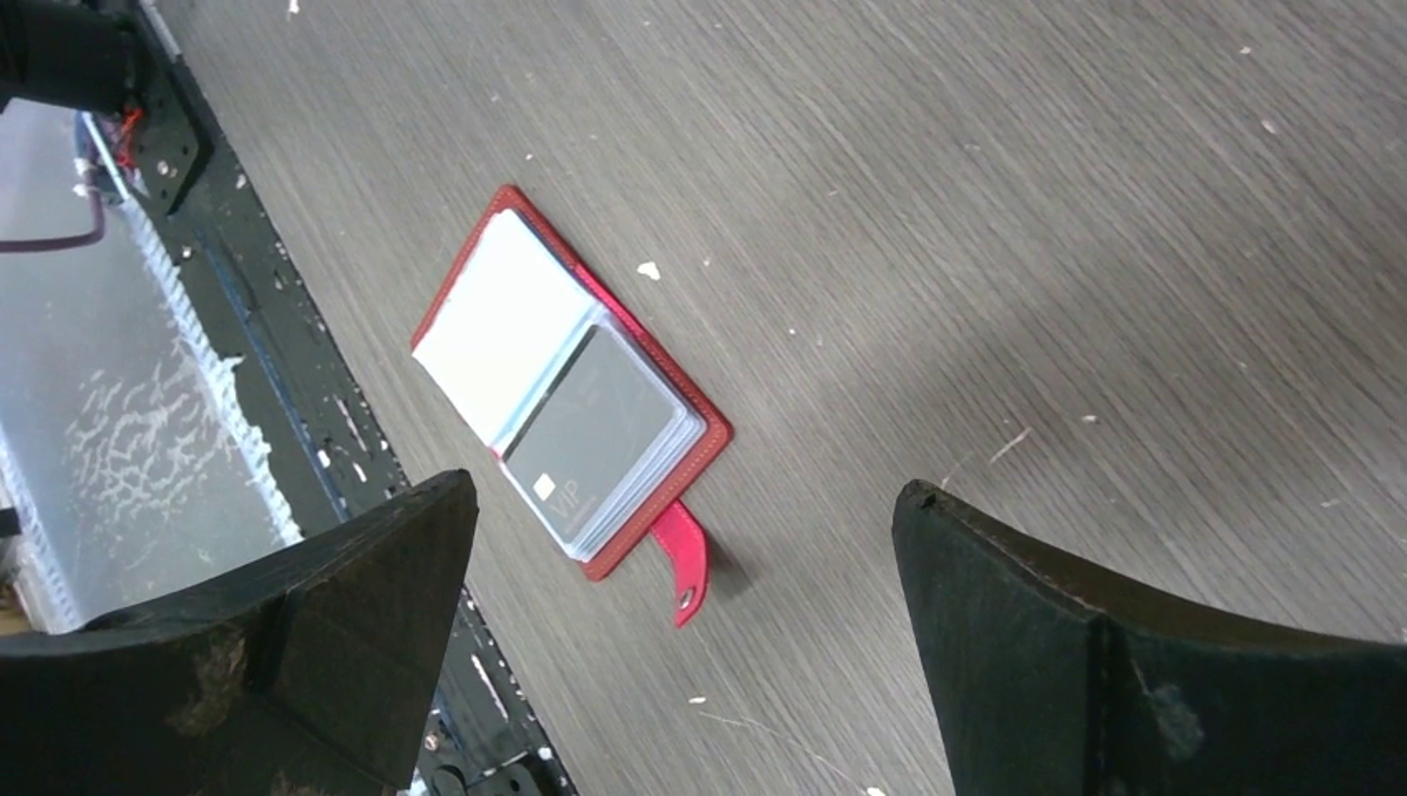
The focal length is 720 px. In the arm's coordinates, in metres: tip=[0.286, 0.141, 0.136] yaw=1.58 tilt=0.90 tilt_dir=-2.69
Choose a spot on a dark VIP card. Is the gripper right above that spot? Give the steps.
Dark VIP card: at (598, 422)
Where the gripper would land: (851, 428)
Gap right in the image ≈ -0.105 m
Gap up in the image ≈ -0.002 m
Image right, in the arm's axes = (cos(yaw), sin(yaw)) = (cos(1.58), sin(1.58)) = (-0.009, 1.000)
Image up, in the arm's axes = (-sin(yaw), cos(yaw)) = (-1.000, -0.009)
Move = gap right × image right + gap up × image up = -0.105 × (-0.009, 1.000) + (-0.002) × (-1.000, -0.009) = (0.003, -0.105) m
Goal = tip + move = (0.286, 0.141) + (0.003, -0.105) = (0.289, 0.036) m
Distance to move = √(0.003² + (-0.105)²) = 0.105 m
Lined up (within 0.02 m)? 0.105 ≥ 0.02, so no
